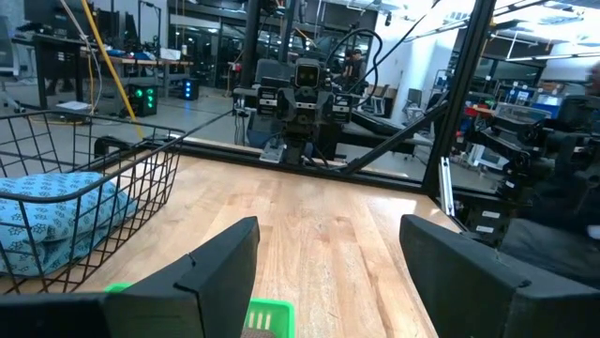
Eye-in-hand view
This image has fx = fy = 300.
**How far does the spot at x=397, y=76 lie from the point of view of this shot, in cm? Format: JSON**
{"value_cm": 473}

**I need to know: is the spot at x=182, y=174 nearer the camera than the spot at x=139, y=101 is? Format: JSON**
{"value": true}

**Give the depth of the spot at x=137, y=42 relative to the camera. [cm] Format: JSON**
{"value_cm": 476}

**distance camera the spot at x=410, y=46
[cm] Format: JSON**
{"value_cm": 464}

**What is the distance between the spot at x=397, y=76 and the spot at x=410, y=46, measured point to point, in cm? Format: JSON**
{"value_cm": 48}

